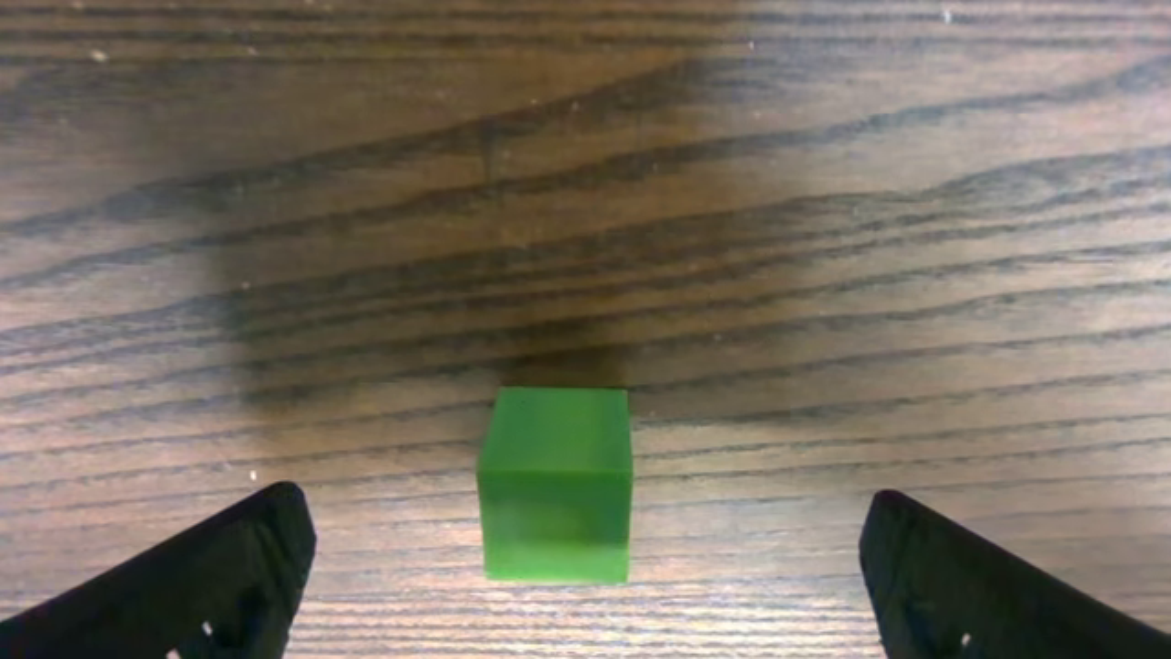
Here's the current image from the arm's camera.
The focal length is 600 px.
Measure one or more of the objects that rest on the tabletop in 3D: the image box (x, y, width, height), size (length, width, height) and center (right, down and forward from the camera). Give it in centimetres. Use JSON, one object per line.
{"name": "green cube", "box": [478, 388, 155, 194], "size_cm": [2.5, 2.3, 2.9], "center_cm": [-0.4, 2.6, 11.1]}

